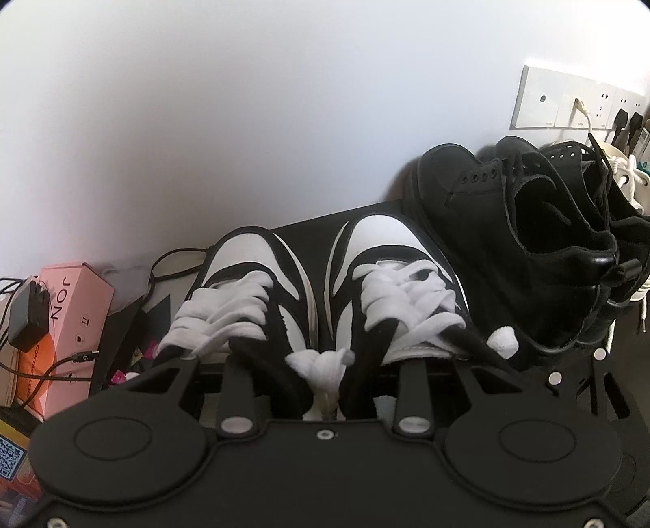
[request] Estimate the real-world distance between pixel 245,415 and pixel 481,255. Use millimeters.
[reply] 217 mm
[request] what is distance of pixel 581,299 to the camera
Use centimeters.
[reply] 14.4 cm
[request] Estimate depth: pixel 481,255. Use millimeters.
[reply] 219 mm
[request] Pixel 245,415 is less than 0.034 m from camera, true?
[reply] no
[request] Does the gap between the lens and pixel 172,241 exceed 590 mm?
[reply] no
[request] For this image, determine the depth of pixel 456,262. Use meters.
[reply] 0.263 m
